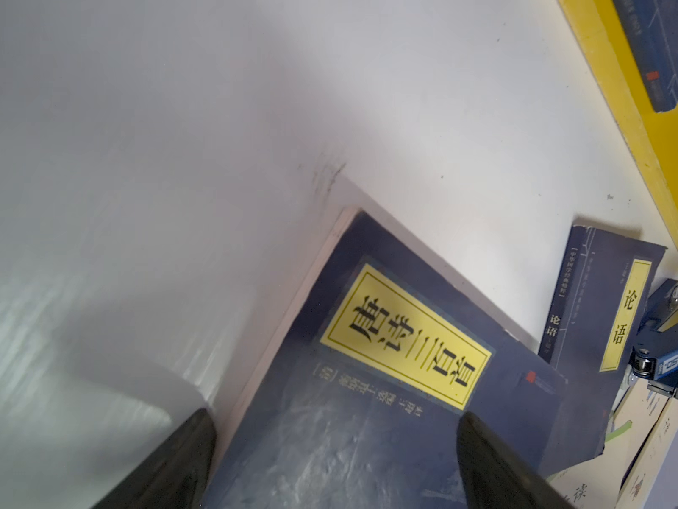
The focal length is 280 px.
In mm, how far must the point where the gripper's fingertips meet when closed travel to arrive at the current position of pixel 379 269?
51

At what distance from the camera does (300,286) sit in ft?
0.34

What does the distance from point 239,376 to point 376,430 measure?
6.0 cm

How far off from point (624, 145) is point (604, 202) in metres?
0.04

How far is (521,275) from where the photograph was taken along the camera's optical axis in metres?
0.17

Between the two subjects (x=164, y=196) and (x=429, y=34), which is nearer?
(x=164, y=196)

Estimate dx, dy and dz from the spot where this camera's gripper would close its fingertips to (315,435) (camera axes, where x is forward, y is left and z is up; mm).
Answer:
(7, 7, -8)

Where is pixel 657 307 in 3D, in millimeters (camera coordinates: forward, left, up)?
(303, -333, -52)

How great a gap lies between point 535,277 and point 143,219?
0.21m

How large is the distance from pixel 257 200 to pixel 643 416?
1.873 feet

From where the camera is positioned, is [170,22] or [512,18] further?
[512,18]

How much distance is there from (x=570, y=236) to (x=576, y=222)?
0.01 meters

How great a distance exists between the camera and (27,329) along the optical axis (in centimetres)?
6.9

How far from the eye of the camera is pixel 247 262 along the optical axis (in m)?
0.09

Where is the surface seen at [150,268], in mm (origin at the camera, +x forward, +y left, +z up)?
(80, 54, -4)

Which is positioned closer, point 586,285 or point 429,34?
point 429,34

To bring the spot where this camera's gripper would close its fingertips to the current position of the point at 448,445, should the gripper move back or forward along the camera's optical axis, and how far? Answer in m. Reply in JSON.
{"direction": "forward", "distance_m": 0.049}

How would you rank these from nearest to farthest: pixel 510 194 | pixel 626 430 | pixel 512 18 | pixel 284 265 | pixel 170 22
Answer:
pixel 170 22 < pixel 284 265 < pixel 512 18 < pixel 510 194 < pixel 626 430

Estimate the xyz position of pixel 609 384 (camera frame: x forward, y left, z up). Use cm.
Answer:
(25.7, -24.3, -10.9)

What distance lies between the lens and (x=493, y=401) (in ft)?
0.51

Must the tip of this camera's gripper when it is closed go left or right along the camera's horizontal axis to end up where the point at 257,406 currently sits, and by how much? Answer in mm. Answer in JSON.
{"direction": "left", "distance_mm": 24}

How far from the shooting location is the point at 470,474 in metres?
0.08

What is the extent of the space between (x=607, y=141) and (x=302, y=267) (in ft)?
0.74

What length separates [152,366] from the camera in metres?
0.08

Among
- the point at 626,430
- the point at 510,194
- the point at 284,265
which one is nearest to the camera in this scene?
the point at 284,265

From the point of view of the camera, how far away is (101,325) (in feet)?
0.25

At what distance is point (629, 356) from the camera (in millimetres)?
267
